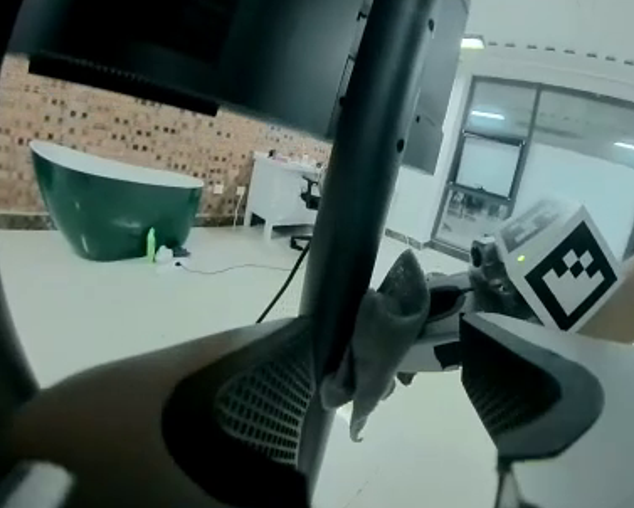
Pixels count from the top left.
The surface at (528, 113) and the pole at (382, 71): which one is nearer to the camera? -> That would be the pole at (382, 71).
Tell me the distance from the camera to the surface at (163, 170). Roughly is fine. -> Roughly 2.1m from the viewpoint.
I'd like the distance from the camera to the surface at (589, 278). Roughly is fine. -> Close to 0.1m.
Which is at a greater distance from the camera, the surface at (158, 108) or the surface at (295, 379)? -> The surface at (158, 108) is the farther one.
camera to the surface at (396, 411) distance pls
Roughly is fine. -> About 1.1m from the camera.
